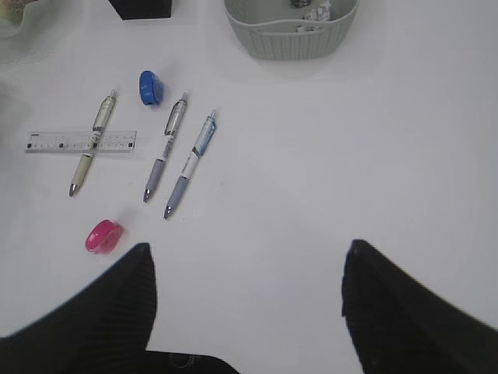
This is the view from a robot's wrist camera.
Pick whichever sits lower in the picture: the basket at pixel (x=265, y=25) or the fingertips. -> the fingertips
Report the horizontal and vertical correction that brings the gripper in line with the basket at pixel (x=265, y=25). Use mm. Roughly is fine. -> right 26 millimeters, up 46 millimeters
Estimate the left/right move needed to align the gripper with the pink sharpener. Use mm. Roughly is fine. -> left 160 millimeters
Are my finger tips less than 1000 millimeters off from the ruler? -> yes
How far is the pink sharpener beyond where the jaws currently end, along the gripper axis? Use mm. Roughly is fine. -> 271 millimeters
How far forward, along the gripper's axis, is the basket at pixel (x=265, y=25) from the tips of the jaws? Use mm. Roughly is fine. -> 334 millimeters
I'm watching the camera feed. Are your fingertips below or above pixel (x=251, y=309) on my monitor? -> above
